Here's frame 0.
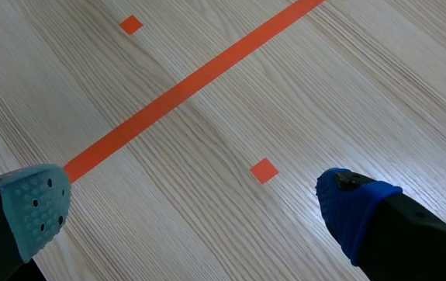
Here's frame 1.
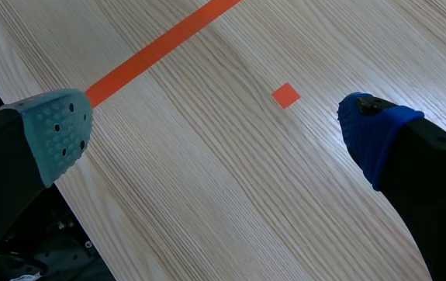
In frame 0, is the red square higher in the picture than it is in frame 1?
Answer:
No
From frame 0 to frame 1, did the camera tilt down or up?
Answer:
Down
